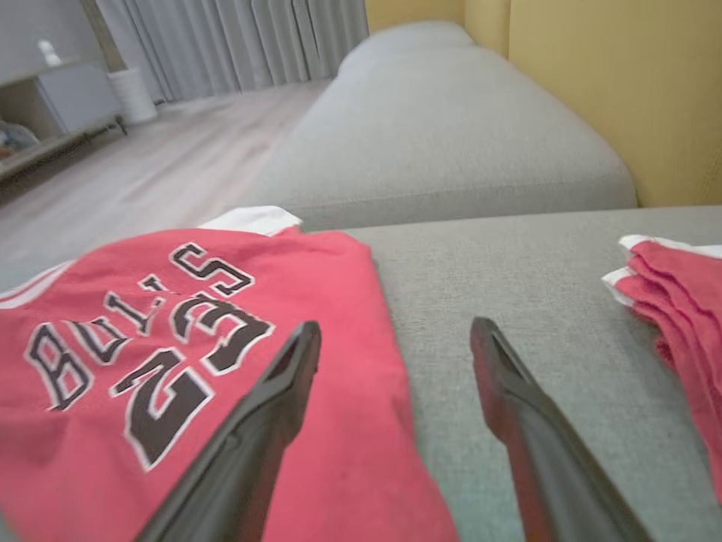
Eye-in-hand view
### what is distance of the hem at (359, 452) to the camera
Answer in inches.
5.1in

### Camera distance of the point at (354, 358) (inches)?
6.9in

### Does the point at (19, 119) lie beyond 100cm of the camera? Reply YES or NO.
YES

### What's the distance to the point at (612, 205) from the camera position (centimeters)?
46.3cm

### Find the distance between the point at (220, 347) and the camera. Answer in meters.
0.197m

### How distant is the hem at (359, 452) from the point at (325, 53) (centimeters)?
371.2cm

